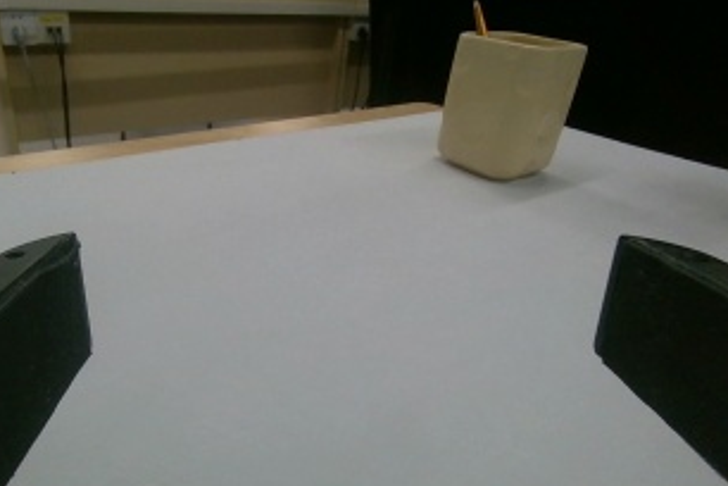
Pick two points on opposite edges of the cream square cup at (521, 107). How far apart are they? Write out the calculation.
Real size ~ 9.7 cm
Edges: (449, 93), (565, 117)
Apparent size = sqrt((565 - 449)**2 + (117 - 93)**2) = 118 px
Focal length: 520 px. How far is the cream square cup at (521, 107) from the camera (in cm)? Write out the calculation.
Depth = focal length * real size / apparent size = 520 * 9.7 / 118 = 42.7 cm
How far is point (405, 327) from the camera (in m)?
0.256
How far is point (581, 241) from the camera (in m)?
0.354
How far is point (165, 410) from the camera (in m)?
0.199
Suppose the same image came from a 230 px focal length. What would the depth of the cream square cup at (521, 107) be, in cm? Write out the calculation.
Depth = focal length * real size / apparent size = 230 * 9.7 / 118 = 18.9 cm
